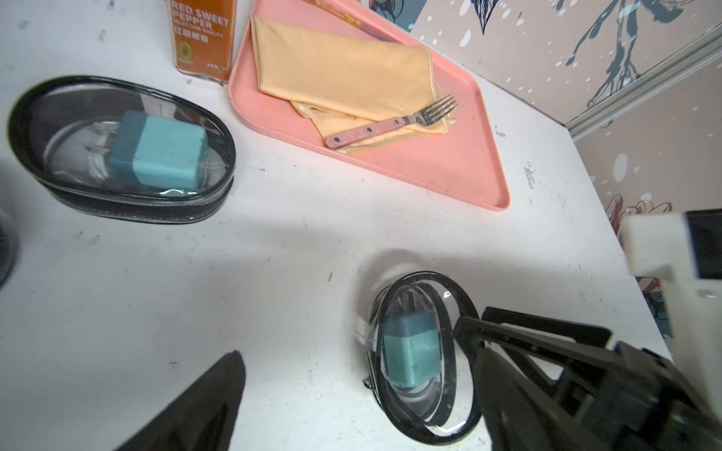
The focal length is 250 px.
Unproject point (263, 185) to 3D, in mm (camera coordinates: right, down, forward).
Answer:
(-81, -28, 216)

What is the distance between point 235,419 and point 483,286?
28.3 cm

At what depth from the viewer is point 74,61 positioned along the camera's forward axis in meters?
0.183

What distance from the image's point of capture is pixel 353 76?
307 millimetres

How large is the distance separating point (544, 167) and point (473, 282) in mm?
366

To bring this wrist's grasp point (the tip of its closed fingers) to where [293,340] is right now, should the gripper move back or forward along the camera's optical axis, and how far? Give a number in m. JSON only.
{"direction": "forward", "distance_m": 0.089}

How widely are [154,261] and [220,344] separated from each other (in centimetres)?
6.5

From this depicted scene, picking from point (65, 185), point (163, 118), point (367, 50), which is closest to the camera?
point (65, 185)

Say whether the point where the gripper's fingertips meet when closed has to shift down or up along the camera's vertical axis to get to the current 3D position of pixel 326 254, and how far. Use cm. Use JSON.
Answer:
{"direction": "up", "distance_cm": 2.3}

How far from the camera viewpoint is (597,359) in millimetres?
117

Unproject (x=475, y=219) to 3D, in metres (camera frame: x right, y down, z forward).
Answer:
(0.155, -0.001, 0.340)

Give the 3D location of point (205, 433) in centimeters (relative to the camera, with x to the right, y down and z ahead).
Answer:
(-4.6, 6.0, 7.6)

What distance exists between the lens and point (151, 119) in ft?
0.530

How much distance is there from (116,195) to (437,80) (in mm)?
439

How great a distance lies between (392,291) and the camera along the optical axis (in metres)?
0.193

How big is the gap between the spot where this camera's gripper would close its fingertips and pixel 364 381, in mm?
121

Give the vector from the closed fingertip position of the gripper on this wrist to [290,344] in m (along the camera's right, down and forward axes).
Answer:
(-0.050, 0.033, 0.086)

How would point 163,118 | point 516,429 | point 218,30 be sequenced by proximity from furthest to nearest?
1. point 218,30
2. point 163,118
3. point 516,429

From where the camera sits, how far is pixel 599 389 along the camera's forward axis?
0.371ft

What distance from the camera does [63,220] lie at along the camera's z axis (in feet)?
0.490

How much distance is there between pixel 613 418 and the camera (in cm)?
10.8

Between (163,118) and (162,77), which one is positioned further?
(162,77)

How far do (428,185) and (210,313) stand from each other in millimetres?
248

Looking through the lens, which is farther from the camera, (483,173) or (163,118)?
(483,173)

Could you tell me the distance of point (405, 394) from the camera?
0.181 metres

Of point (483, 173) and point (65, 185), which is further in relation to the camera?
point (483, 173)

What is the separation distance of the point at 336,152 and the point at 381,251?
10.3cm
